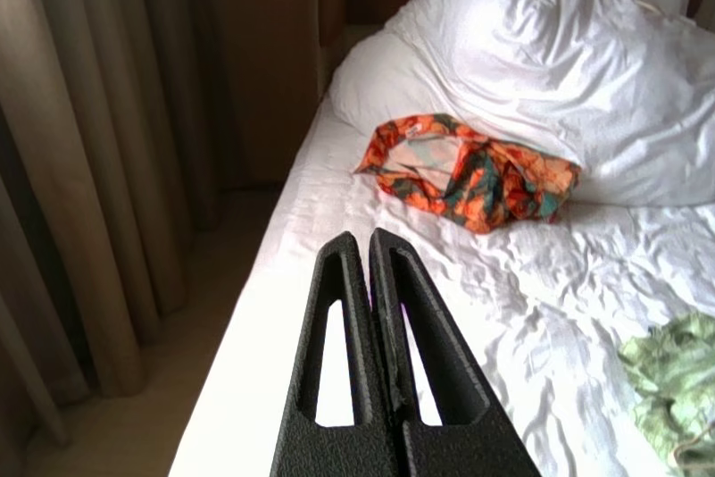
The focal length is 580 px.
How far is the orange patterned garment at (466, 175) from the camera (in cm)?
117.9
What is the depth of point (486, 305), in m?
0.926
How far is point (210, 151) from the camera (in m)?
2.047
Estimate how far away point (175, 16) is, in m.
1.676
